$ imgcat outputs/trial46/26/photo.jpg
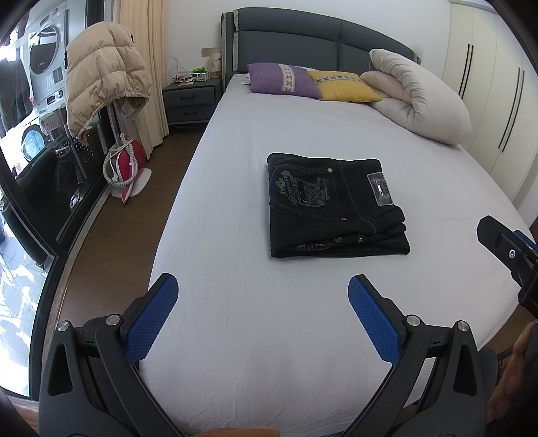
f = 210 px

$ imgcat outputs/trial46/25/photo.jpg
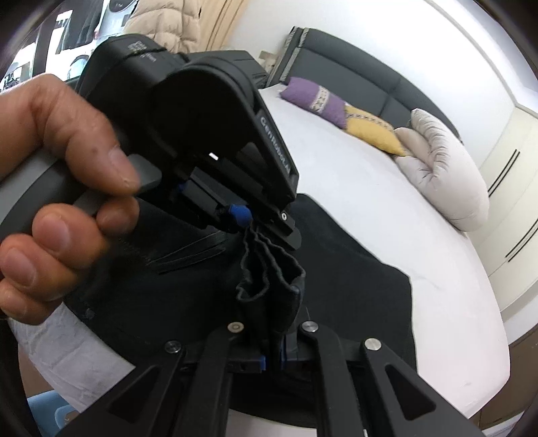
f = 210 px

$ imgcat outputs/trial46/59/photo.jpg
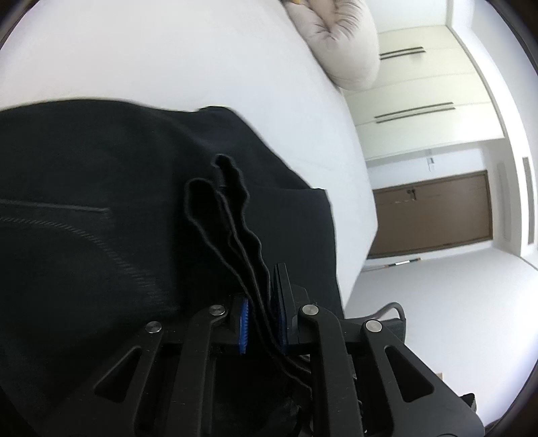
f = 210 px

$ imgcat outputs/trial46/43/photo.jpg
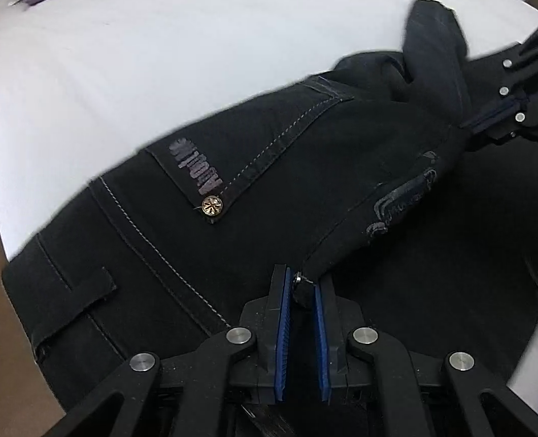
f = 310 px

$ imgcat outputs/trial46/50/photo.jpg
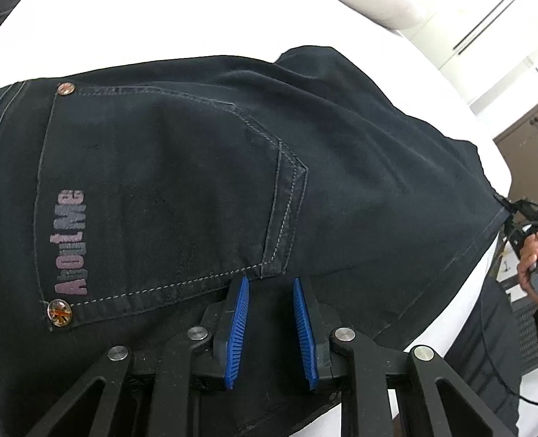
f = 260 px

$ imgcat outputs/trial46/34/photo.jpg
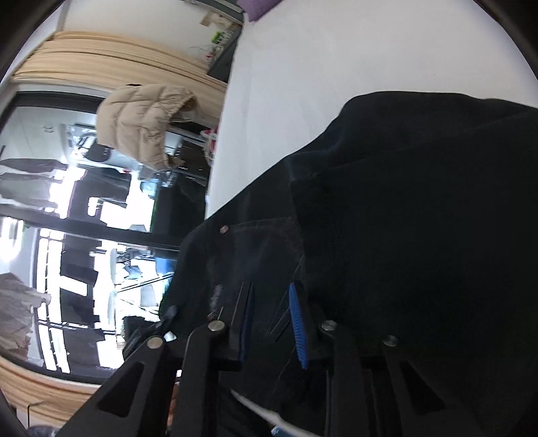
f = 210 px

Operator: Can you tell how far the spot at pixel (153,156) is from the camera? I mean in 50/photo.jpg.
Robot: 12.9 cm
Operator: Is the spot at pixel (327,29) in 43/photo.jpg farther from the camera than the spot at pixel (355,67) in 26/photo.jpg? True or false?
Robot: false
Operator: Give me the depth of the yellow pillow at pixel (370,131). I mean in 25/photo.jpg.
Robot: 101.9 cm
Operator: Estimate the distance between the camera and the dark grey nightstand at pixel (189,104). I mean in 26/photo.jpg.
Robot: 167.5 cm
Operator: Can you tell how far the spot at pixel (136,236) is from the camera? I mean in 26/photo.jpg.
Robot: 112.5 cm
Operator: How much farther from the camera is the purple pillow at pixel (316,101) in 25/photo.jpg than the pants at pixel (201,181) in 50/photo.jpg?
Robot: 85.4 cm
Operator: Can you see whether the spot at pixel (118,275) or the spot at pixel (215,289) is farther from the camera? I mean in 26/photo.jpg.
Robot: the spot at pixel (118,275)
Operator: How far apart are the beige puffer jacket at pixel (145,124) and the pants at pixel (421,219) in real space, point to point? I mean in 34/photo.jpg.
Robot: 138.3 cm
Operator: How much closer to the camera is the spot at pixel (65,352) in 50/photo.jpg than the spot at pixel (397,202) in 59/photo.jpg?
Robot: 179.7 cm
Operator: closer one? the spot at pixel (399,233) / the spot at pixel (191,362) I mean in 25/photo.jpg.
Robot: the spot at pixel (191,362)
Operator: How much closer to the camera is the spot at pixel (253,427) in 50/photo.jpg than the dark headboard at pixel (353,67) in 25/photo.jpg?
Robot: 138.3 cm
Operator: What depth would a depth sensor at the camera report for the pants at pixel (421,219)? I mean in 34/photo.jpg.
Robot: 9.7 cm
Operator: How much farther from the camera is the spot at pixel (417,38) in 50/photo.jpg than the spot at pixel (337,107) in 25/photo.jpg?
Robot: 63.7 cm
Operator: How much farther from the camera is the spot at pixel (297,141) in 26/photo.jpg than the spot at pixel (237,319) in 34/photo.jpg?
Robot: 50.8 cm
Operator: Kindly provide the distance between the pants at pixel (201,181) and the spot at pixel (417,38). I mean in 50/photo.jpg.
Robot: 259.3 cm
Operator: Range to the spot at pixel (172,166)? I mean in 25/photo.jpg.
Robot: 9.1 cm
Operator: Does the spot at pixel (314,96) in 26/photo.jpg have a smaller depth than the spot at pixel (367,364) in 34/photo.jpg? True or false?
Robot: false
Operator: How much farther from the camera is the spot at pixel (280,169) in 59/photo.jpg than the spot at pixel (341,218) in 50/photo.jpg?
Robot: 4.5 cm
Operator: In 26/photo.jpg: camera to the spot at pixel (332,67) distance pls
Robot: 170.1 cm
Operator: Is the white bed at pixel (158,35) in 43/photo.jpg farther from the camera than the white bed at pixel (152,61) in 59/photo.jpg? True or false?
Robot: true
